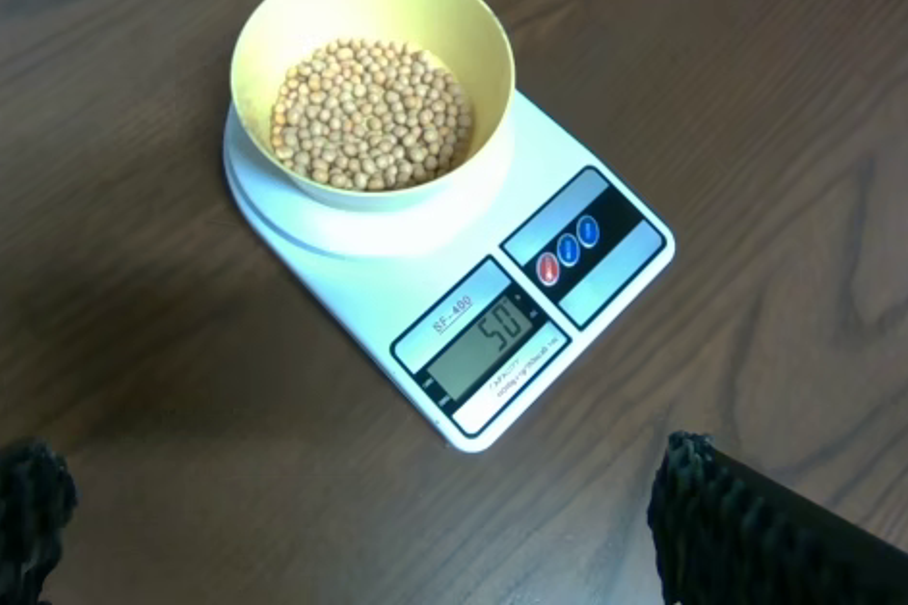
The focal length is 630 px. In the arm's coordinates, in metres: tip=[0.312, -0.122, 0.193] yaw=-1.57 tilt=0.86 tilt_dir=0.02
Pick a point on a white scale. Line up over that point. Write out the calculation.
White scale: at (473, 284)
Going straight down, the gripper lands at: (369, 510)
Offset right in the image ≈ 0.048 m
Offset up in the image ≈ 0.099 m
Image right, in the arm's axes = (cos(yaw), sin(yaw)) = (cos(-1.57), sin(-1.57)) = (0.001, -1.000)
Image up, in the arm's axes = (-sin(yaw), cos(yaw)) = (1.000, 0.001)
Move = offset right × image right + offset up × image up = 0.048 × (0.001, -1.000) + 0.099 × (1.000, 0.001) = (0.099, -0.048) m
Goal = tip + move = (0.312, -0.122) + (0.099, -0.048) = (0.411, -0.170) m
Distance to move = √(0.099² + (-0.048)²) = 0.110 m
Lined up before the move (within 0.02 m)? 0.110 ≥ 0.02, so no
